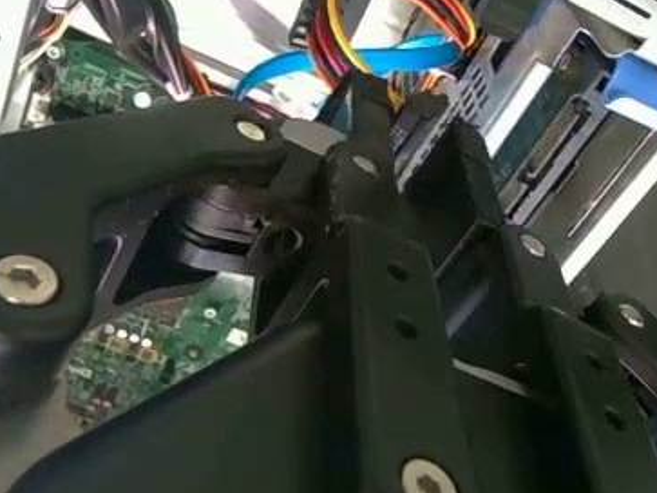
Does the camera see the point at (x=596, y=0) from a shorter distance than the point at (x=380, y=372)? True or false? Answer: false
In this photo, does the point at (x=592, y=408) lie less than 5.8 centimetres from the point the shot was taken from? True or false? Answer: false
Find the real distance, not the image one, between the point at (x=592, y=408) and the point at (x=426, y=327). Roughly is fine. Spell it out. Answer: two centimetres
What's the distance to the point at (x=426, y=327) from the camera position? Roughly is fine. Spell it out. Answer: eight centimetres
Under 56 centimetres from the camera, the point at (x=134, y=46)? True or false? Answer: true
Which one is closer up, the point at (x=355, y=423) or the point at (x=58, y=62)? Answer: the point at (x=355, y=423)
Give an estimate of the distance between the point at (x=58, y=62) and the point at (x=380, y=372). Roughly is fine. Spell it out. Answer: thirty centimetres
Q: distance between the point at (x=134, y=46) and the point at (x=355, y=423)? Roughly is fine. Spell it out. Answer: twenty-one centimetres
